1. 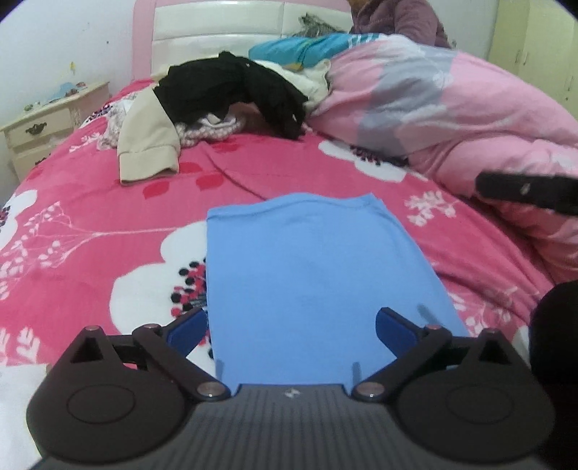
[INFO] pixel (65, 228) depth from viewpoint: 29 centimeters
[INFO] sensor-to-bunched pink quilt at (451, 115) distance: 35 centimeters
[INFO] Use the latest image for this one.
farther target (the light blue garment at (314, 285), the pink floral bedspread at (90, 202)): The pink floral bedspread
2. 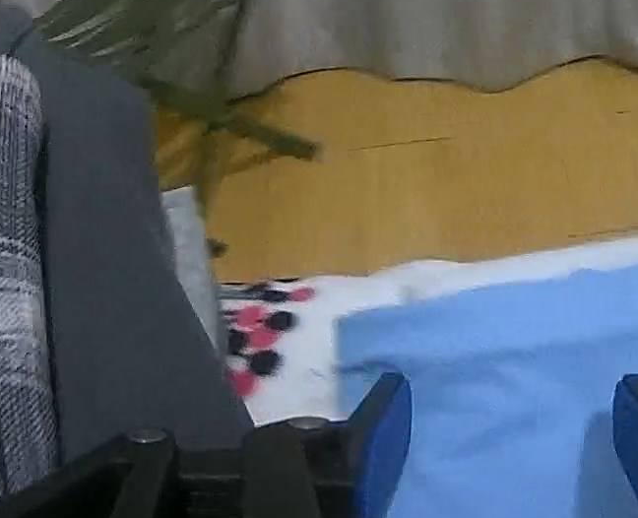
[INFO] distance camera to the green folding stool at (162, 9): 88 centimeters
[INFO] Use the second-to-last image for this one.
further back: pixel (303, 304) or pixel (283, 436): Pixel (303, 304)
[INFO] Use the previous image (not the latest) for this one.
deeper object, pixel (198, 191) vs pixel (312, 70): Pixel (312, 70)
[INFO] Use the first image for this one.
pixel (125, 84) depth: 102 centimeters
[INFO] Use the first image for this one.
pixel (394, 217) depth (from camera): 32 centimeters
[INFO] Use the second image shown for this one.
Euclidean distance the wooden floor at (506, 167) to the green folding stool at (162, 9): 52 centimeters
